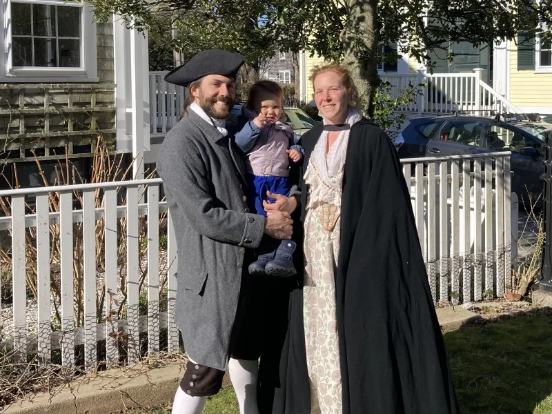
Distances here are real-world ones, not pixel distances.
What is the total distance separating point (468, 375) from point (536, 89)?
49.9 feet

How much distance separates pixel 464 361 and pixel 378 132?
2302 millimetres

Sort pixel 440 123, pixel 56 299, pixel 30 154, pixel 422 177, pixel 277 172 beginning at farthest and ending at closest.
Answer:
pixel 440 123 > pixel 30 154 > pixel 422 177 > pixel 56 299 > pixel 277 172

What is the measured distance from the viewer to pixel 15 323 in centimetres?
427

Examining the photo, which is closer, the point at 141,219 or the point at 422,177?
the point at 141,219

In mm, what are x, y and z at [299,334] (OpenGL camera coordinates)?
(116, -623, -3750)

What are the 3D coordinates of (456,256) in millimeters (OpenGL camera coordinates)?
(1507, -412, -6434)

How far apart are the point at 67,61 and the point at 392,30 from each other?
221 inches

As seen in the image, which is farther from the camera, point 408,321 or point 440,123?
point 440,123

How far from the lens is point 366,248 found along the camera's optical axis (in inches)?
140

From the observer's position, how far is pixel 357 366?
3.60m

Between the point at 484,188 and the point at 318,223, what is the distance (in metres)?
3.42

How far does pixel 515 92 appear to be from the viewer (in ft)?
63.1

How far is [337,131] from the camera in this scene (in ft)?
12.2

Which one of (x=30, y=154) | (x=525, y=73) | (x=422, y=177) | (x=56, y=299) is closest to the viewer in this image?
(x=56, y=299)

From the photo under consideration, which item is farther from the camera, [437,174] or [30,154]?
[30,154]

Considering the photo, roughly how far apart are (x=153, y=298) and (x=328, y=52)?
2.96m

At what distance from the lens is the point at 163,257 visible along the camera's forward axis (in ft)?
18.4

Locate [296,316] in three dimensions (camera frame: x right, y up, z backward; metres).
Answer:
(0.10, -0.53, -3.74)

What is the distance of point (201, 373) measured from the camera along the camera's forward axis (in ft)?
11.0

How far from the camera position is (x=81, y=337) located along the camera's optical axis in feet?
15.0

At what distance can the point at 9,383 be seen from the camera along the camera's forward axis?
4160 mm

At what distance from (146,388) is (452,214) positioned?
3106 mm
